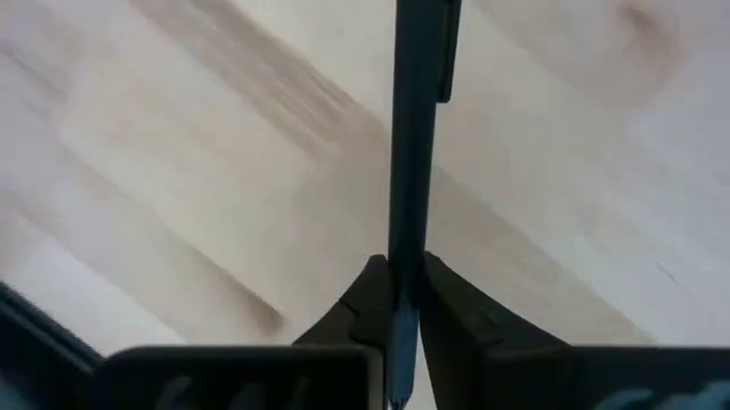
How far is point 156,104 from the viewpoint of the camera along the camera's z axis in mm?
144

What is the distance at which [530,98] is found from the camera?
12.4cm

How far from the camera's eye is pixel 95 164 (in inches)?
6.15

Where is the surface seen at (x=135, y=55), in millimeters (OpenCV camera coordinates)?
(-88, -58, 140)

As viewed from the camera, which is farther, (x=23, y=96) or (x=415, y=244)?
(x=23, y=96)

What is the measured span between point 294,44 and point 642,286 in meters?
0.155

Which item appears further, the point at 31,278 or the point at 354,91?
the point at 31,278

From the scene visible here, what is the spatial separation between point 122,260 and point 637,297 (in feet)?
0.709

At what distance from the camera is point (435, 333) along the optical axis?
8.1cm

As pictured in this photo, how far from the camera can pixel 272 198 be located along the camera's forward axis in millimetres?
149

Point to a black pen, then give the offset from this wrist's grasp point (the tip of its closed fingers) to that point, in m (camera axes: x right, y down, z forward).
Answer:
[416, 136], offset (0.000, -0.034, -0.030)

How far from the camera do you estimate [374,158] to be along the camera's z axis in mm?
138

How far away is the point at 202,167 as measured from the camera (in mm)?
149

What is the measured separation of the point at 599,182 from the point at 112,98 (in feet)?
0.614

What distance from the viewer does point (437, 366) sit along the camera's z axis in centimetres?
8.1

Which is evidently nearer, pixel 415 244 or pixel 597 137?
pixel 415 244

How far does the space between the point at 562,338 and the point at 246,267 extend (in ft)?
0.439

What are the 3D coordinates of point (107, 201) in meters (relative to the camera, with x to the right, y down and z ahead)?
(-0.113, -0.002, 0.160)
